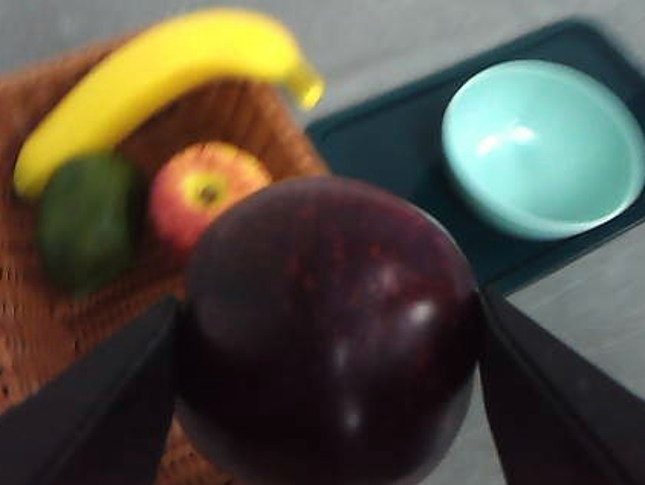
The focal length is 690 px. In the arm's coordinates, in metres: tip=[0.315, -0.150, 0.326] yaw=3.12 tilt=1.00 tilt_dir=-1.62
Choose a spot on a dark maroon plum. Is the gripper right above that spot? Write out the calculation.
Dark maroon plum: at (329, 338)
Where the gripper would land: (336, 313)
Gap right in the image ≈ -0.002 m
Gap up in the image ≈ -0.012 m
Image right, in the arm's axes = (cos(yaw), sin(yaw)) = (cos(3.12), sin(3.12)) = (-1.000, 0.022)
Image up, in the arm's axes = (-sin(yaw), cos(yaw)) = (-0.022, -1.000)
Move = gap right × image right + gap up × image up = -0.002 × (-1.000, 0.022) + (-0.012) × (-0.022, -1.000) = (0.002, 0.012) m
Goal = tip + move = (0.315, -0.150) + (0.002, 0.012) = (0.317, -0.138) m
Length of the move = √(0.002² + 0.012²) = 0.012 m
Lined up (within 0.02 m)? 0.012 < 0.02, so yes
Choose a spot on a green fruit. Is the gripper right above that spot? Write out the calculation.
Green fruit: at (89, 218)
Where the gripper would land: (336, 313)
Gap right in the image ≈ -0.122 m
Gap up in the image ≈ 0.143 m
Image right, in the arm's axes = (cos(yaw), sin(yaw)) = (cos(3.12), sin(3.12)) = (-1.000, 0.022)
Image up, in the arm's axes = (-sin(yaw), cos(yaw)) = (-0.022, -1.000)
Move = gap right × image right + gap up × image up = -0.122 × (-1.000, 0.022) + 0.143 × (-0.022, -1.000) = (0.119, -0.146) m
Goal = tip + move = (0.315, -0.150) + (0.119, -0.146) = (0.434, -0.296) m
Length of the move = √(0.119² + (-0.146)²) = 0.188 m
Lined up (within 0.02 m)? 0.188 ≥ 0.02, so no
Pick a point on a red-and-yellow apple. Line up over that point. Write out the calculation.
Red-and-yellow apple: at (205, 195)
Where the gripper would land: (336, 313)
Gap right in the image ≈ -0.060 m
Gap up in the image ≈ 0.152 m
Image right, in the arm's axes = (cos(yaw), sin(yaw)) = (cos(3.12), sin(3.12)) = (-1.000, 0.022)
Image up, in the arm's axes = (-sin(yaw), cos(yaw)) = (-0.022, -1.000)
Move = gap right × image right + gap up × image up = -0.060 × (-1.000, 0.022) + 0.152 × (-0.022, -1.000) = (0.057, -0.153) m
Goal = tip + move = (0.315, -0.150) + (0.057, -0.153) = (0.372, -0.303) m
Length of the move = √(0.057² + (-0.153)²) = 0.163 m
Lined up before the move (within 0.02 m)? 0.163 ≥ 0.02, so no
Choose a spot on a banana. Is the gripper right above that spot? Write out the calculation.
Banana: at (159, 78)
Where the gripper would land: (336, 313)
Gap right in the image ≈ -0.092 m
Gap up in the image ≈ 0.223 m
Image right, in the arm's axes = (cos(yaw), sin(yaw)) = (cos(3.12), sin(3.12)) = (-1.000, 0.022)
Image up, in the arm's axes = (-sin(yaw), cos(yaw)) = (-0.022, -1.000)
Move = gap right × image right + gap up × image up = -0.092 × (-1.000, 0.022) + 0.223 × (-0.022, -1.000) = (0.087, -0.225) m
Goal = tip + move = (0.315, -0.150) + (0.087, -0.225) = (0.402, -0.375) m
Length of the move = √(0.087² + (-0.225)²) = 0.241 m
Lined up (within 0.02 m)? 0.241 ≥ 0.02, so no
